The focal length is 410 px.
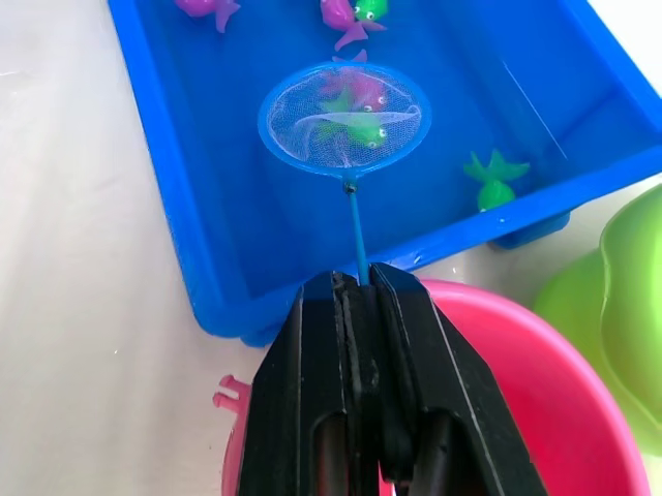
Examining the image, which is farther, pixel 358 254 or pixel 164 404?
pixel 164 404

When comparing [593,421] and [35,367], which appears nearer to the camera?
[593,421]

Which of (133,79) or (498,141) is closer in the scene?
(133,79)

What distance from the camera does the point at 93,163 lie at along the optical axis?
0.230 meters

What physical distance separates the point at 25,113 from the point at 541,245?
1.008 ft

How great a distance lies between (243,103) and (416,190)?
11.0cm

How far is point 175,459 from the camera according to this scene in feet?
0.604

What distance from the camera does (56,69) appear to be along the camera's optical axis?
0.249m

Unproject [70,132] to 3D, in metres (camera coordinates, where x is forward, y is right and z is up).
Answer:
(0.236, -0.153, 0.066)

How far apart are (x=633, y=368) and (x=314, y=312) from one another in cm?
11.8

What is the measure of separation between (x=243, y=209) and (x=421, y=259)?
0.104 metres

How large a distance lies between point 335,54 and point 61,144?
170 mm

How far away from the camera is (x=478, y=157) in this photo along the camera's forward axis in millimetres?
226

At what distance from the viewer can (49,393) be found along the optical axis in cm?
19.0

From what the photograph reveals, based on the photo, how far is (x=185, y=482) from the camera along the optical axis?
18.1 centimetres

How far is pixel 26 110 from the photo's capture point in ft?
0.785

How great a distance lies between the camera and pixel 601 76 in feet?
0.591

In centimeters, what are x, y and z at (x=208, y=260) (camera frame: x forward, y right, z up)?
(14.1, -4.3, -0.6)

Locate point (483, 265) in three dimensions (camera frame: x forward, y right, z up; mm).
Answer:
(216, 81, -11)

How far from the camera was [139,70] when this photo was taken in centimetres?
16.7

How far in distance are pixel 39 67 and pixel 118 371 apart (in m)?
0.195
